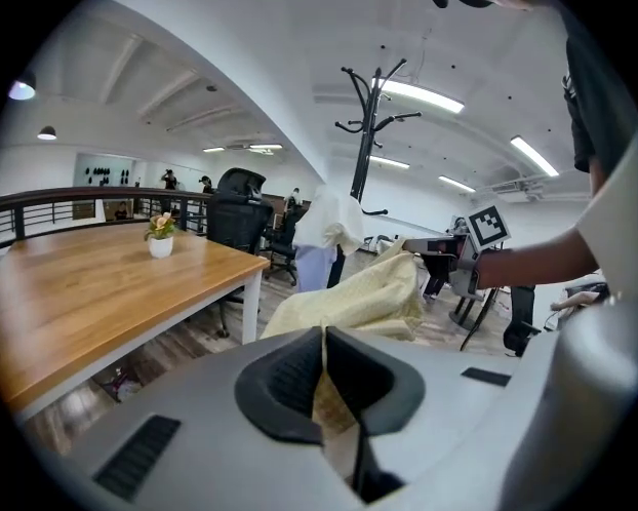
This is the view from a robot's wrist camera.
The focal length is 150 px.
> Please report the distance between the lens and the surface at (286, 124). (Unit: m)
1.979m
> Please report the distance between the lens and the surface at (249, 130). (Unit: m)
3.753m
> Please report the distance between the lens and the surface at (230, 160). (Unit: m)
4.779m
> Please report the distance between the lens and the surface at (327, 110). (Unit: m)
2.724m
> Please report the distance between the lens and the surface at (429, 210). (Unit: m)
4.542m
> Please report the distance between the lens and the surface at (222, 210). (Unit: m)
0.768m
